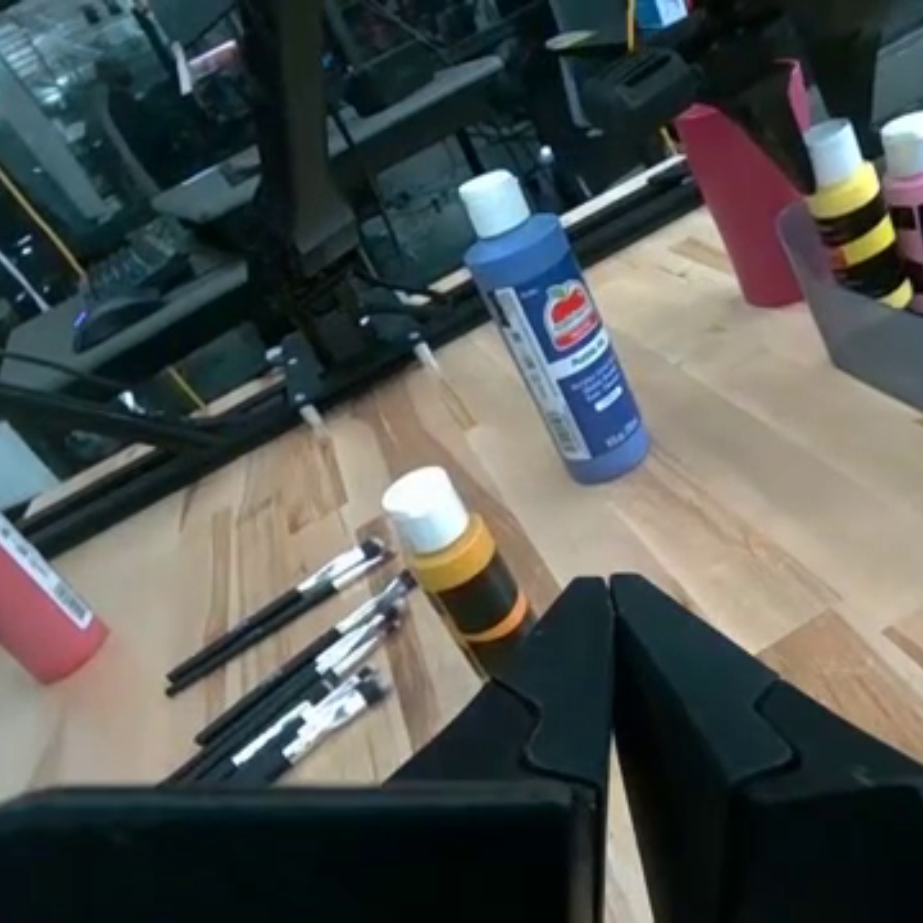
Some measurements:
Prompt: How wide is the blue bottle @ (519, 257) from the gripper's point of view?
[1] 0.5 centimeters
[2] 4.7 centimeters
[3] 2.3 centimeters
[4] 1.1 centimeters
Response: 2

Prompt: the depth at the blue bottle @ (519, 257)?
[1] 8.5 centimeters
[2] 4.0 centimeters
[3] 18.1 centimeters
[4] 38.4 centimeters
Response: 4

